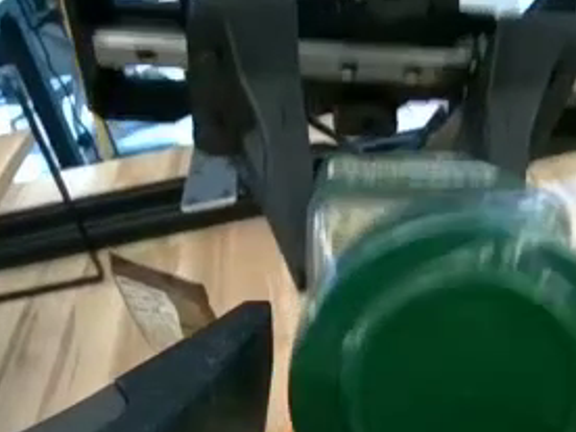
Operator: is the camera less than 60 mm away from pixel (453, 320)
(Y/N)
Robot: N.
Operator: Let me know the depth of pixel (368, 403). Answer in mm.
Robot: 83 mm.
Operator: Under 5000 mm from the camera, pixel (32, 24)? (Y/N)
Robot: Y.
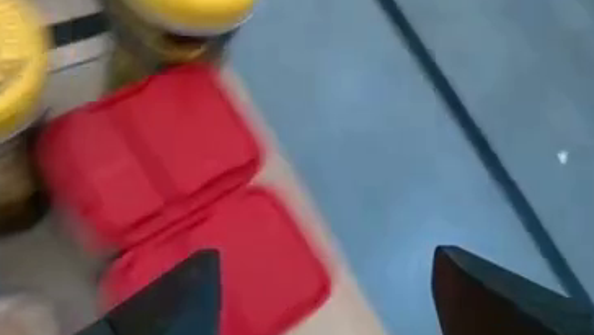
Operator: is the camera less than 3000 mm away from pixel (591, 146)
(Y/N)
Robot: Y.
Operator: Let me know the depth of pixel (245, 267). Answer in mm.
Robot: 162 mm.
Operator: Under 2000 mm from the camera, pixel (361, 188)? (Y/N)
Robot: Y.
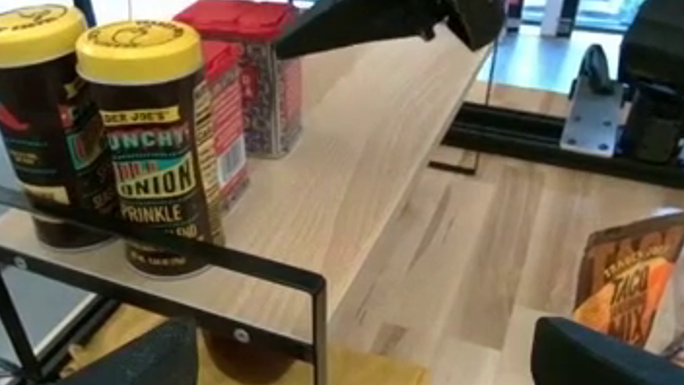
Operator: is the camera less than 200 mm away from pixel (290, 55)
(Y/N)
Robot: N.
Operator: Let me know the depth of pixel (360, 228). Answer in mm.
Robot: 330 mm.
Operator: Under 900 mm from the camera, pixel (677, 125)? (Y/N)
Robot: Y.
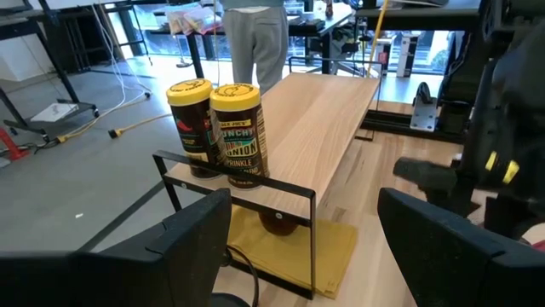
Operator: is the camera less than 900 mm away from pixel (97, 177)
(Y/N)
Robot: N.
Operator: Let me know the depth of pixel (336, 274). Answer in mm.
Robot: 369 mm.
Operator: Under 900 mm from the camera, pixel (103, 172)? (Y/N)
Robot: N.
